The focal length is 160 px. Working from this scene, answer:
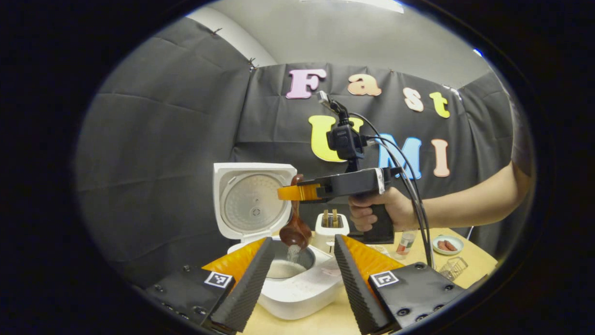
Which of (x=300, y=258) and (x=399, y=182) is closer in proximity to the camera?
(x=300, y=258)

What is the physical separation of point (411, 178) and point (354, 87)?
87.3cm

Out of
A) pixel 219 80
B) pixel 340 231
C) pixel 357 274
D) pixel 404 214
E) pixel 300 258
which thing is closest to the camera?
pixel 357 274

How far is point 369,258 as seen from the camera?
8.8 centimetres

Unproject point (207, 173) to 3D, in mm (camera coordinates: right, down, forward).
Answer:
(-551, 38, 829)

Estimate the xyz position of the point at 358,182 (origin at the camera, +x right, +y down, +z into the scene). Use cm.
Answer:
(6.7, 1.8, 16.0)

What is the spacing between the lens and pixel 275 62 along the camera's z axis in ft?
7.553

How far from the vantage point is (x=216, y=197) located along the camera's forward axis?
33.1 centimetres

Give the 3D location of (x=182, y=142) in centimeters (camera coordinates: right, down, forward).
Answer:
(-61.7, -15.7, 65.3)

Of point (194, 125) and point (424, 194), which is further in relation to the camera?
point (424, 194)

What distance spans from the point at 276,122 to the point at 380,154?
74.9 centimetres

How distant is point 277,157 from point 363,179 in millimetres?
887

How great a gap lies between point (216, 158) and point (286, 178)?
2.131 ft

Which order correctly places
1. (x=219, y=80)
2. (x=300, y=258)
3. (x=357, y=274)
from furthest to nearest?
(x=219, y=80) > (x=300, y=258) > (x=357, y=274)

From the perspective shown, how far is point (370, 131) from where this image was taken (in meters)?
0.933

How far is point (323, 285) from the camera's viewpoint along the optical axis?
0.197 m

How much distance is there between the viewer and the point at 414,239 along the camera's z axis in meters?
0.438

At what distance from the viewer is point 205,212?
2.607 feet

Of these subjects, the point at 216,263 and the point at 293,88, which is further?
the point at 293,88

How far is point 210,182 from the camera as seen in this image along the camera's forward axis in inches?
33.41

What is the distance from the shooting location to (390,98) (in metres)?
0.910

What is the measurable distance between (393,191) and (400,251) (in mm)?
558

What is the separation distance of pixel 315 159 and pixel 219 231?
0.869 meters
